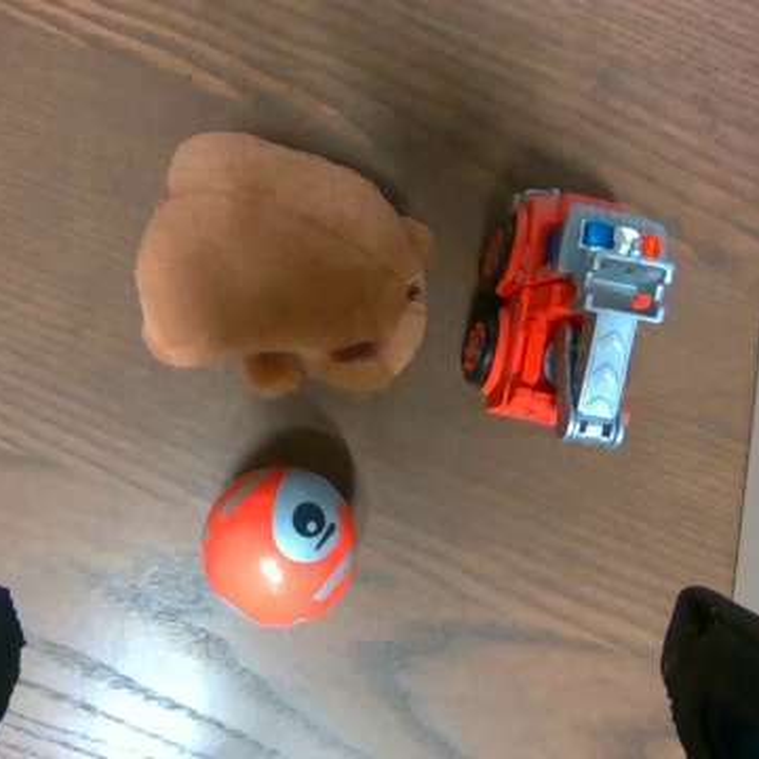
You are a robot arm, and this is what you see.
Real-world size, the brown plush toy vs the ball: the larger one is the brown plush toy.
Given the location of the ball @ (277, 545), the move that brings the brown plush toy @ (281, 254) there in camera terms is 0.3cm to the left, 9.6cm down and 2.0cm forward.
